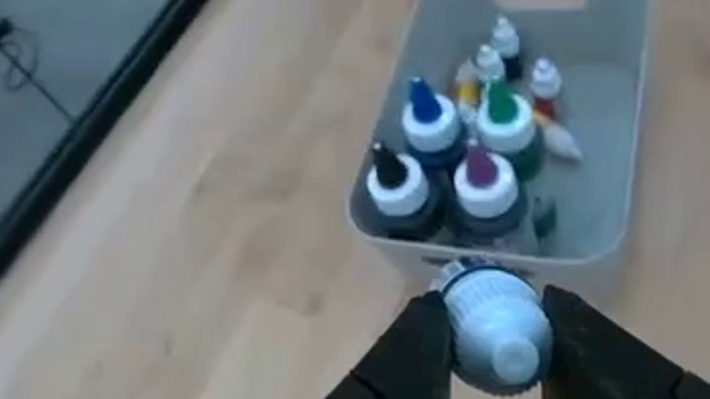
Could you estimate how much farther pixel (x=505, y=121) is from the camera than the white cap at pixel (x=497, y=302)? Around 22.7 cm.
Can you tell if pixel (x=525, y=361) is closer to the camera than pixel (x=94, y=316)? Yes.
what's the real distance pixel (x=94, y=316) to pixel (x=505, y=121) Around 30.8 cm.
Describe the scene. A gripper with black fingers holds a bottle with a pale top above a light wooden surface. Next to it is a translucent gray bin containing bottles with colored tips and some smaller bottles. A dark-edged gray area with a cable is visible at the upper left.
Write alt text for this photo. A black gripper holds a pale-topped bottle beside a bin of bottles with colorful tips on a wooden surface.
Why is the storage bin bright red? The bin isn't red; it's a translucent grayish color.
